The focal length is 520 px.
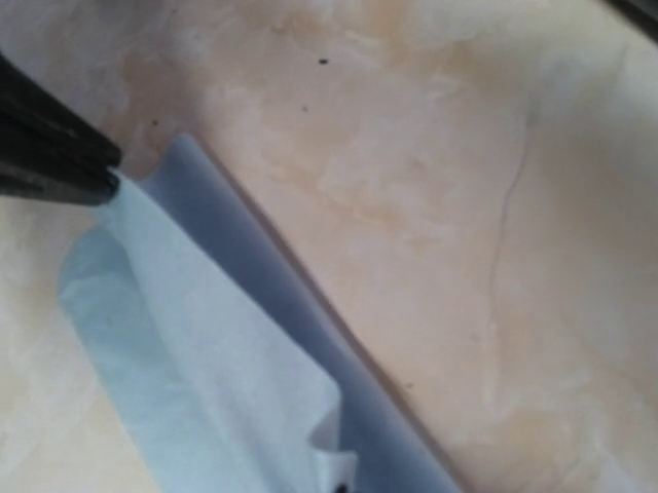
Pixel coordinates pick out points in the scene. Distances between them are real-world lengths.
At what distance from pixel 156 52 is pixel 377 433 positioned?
14.8cm

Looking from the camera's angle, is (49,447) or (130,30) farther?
(130,30)

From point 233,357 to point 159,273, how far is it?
33mm

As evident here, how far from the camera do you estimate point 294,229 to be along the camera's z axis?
0.462 ft

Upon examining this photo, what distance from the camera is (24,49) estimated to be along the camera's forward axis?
204mm

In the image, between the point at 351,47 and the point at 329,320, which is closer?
the point at 329,320

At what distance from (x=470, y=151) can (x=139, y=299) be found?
0.333 ft

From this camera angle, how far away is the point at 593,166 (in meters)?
0.124

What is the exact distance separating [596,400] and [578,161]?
0.059m

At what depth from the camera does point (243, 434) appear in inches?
4.77

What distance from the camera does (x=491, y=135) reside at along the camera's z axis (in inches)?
5.28

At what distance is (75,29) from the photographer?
0.197 meters

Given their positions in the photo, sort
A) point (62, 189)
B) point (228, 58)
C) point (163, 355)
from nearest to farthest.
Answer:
point (62, 189) → point (163, 355) → point (228, 58)

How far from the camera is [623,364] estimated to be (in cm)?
10.8

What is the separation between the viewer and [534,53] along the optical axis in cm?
13.8

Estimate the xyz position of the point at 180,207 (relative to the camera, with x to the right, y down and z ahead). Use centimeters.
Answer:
(-4.2, -1.1, 15.1)

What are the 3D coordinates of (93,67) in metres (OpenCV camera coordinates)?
(-0.089, -0.069, 0.186)

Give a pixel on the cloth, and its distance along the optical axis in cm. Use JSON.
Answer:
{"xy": [217, 370], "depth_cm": 12.7}
